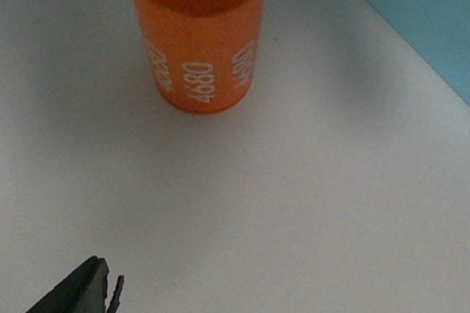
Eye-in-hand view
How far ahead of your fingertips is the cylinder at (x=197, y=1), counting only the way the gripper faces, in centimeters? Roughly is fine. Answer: The cylinder at (x=197, y=1) is 9cm ahead.
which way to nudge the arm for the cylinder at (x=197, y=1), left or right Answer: Left, judging by the image.
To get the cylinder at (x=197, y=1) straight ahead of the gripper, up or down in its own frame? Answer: The gripper should go up.
